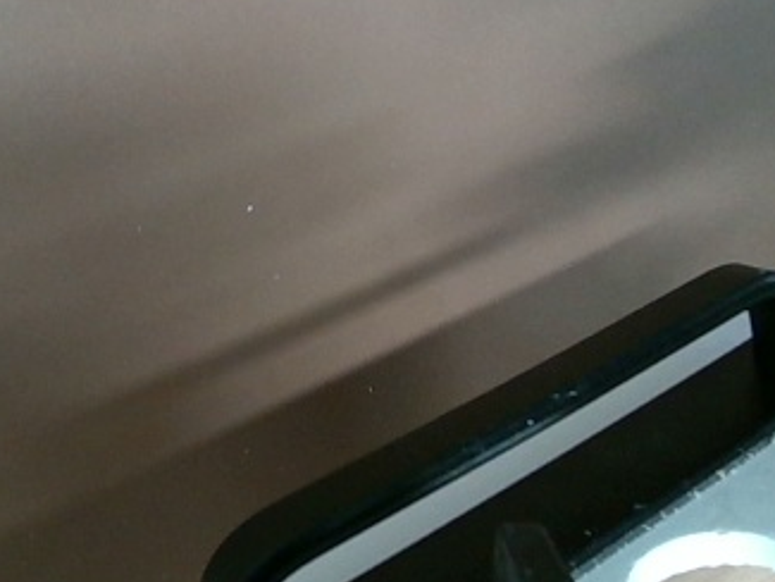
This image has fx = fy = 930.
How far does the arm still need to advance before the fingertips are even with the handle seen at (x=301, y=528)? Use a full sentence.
The axial distance from the jaws to the handle seen at (x=301, y=528) is 0.010 m.
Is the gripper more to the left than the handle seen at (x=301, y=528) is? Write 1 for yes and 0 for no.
1
